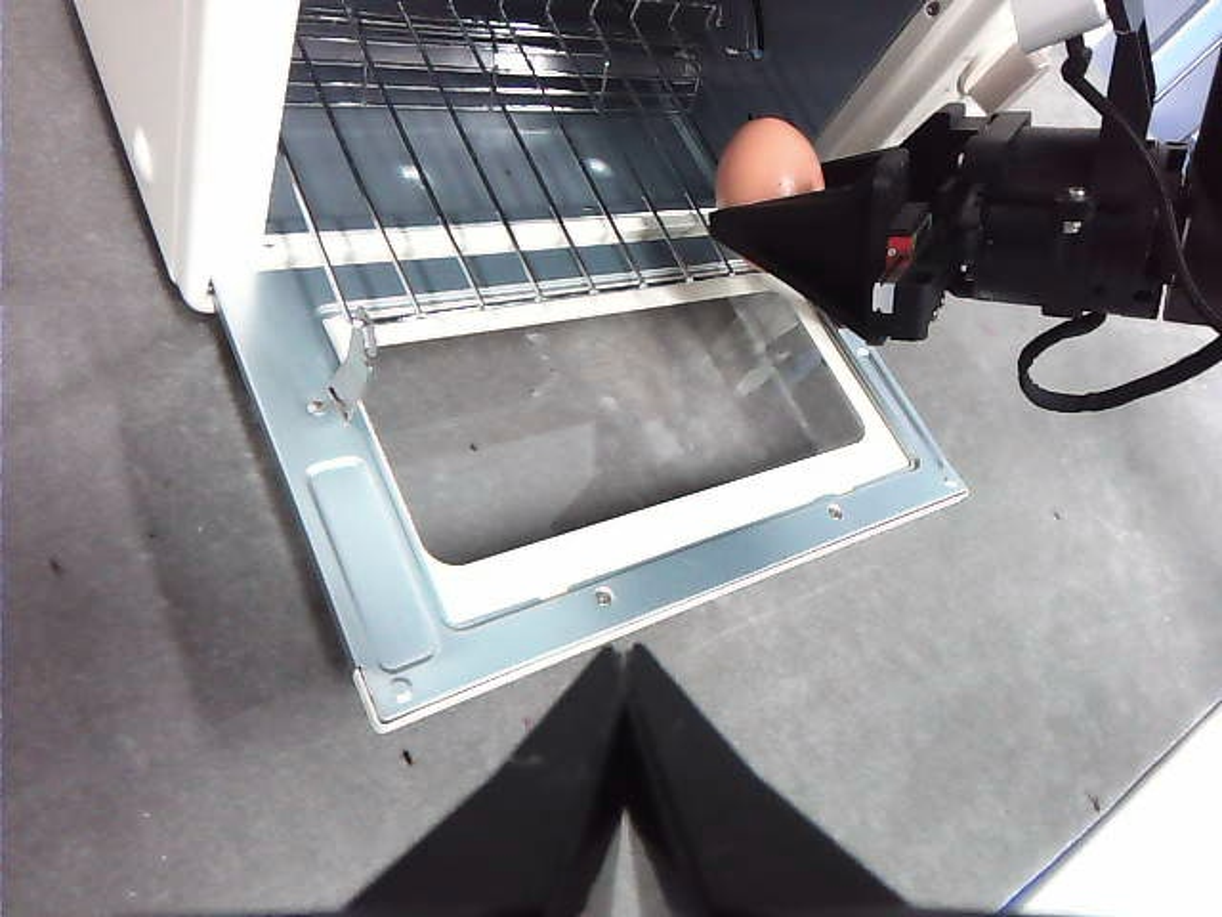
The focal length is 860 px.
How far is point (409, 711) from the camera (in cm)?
25.2
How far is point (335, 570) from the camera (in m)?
0.26
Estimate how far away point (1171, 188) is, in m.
0.28
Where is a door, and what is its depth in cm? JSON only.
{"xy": [384, 554], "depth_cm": 27.3}
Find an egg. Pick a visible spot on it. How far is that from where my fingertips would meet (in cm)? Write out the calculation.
Where the fingertips would meet: at (632, 668), depth ≈ 12.3 cm
Egg: at (768, 161), depth ≈ 37.0 cm
Forward = object depth − fingertip depth = 37.0 − 12.3 = 24.7 cm
Right of the fingertips ≈ 6.0 cm
Down from the fingertips ≈ -15.7 cm
Distance = √(forward² + right² + down²) = √(24.7² + 6.0² + (-15.7)²) = 29.9 cm
